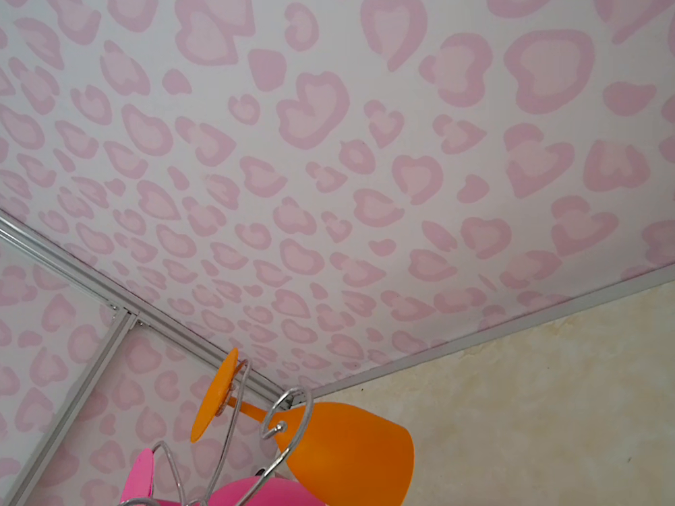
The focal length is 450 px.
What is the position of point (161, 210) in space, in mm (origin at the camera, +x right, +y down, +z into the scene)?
(-276, -60, 698)

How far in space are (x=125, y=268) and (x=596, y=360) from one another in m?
0.764

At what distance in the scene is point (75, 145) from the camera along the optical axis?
651mm

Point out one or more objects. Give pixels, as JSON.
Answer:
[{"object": "rack", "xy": [221, 457]}]

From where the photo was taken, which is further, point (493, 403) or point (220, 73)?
point (493, 403)

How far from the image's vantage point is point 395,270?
2.106 feet

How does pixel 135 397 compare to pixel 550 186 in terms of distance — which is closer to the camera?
pixel 550 186

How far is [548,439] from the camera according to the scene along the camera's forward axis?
0.478 m

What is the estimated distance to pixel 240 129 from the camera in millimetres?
553

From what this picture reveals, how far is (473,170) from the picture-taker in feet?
1.647

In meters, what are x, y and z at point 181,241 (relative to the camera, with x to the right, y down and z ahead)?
(-0.260, -0.015, 0.738)

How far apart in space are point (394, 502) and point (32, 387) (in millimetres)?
712

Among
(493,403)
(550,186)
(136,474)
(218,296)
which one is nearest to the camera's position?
(136,474)

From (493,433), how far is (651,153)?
1.042ft

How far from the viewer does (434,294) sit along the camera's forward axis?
654 mm

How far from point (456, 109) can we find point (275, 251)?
1.106 feet

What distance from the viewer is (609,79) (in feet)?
1.338

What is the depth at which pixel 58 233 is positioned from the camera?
0.813 m
